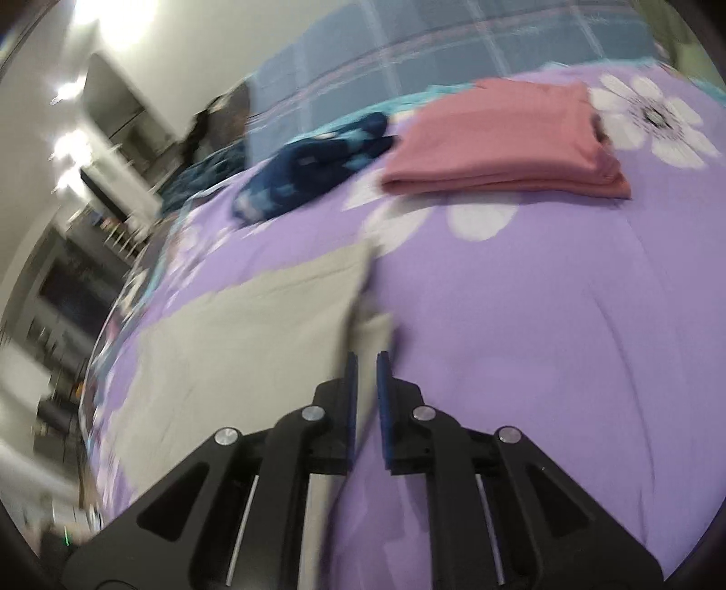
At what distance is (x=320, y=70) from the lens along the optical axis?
0.707 meters

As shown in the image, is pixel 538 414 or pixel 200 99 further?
pixel 200 99

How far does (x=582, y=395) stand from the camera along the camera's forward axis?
0.269 ft

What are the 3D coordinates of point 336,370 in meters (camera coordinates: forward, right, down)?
(0.152, -0.015, 0.046)

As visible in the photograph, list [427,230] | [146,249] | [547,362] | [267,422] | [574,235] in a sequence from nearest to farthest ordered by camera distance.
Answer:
[547,362], [574,235], [267,422], [427,230], [146,249]

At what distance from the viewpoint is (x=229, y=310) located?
0.903 feet

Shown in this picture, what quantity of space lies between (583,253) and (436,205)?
11.2 centimetres

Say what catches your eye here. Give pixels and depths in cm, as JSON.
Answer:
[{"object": "blue checked pillow", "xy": [408, 55], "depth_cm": 57.2}, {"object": "folded pink garment", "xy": [504, 145], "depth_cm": 16.2}, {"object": "cloth", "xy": [254, 326], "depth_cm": 23.4}]

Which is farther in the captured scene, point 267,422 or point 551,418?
point 267,422

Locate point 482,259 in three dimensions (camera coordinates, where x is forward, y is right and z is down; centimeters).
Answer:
(14.9, 6.8, -1.6)

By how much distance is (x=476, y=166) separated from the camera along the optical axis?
16.8 cm

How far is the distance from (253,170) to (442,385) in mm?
767

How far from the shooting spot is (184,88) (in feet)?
3.593

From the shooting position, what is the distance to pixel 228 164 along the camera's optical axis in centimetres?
100.4

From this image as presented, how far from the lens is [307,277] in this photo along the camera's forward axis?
0.228 m

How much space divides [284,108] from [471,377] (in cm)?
101.6

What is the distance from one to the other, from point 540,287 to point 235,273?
0.321m

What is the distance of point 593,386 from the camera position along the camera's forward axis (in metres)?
0.081
